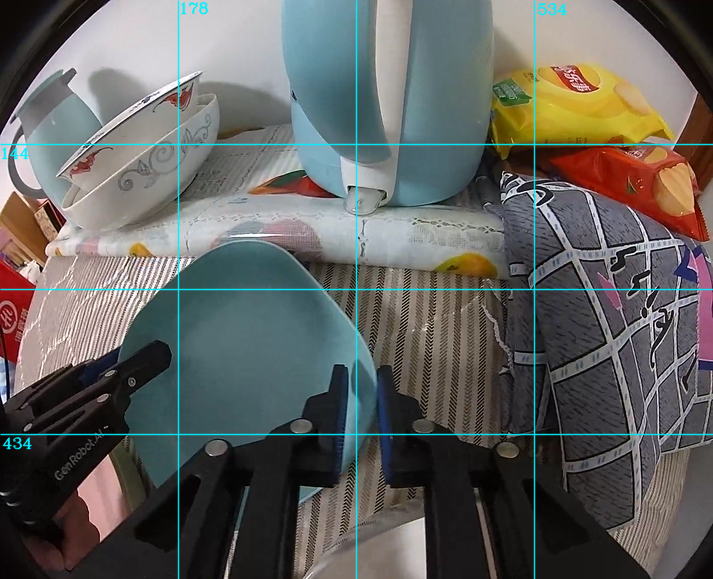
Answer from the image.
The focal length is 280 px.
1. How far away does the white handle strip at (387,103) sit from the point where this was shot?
It's about 4.1 inches away.
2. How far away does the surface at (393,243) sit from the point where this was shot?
Looks like 5.6 inches.
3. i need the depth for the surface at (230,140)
I'd say 9.7 inches.
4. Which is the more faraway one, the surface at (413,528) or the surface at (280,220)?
My answer is the surface at (280,220).
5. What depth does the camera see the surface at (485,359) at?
Depth: 5.5 inches.
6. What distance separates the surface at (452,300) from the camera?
Around 6.1 inches.
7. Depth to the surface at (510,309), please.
Close to 5.0 inches.
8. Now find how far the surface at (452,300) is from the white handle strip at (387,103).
The distance is about 4.5 inches.
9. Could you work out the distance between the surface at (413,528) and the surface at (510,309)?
approx 4.4 inches
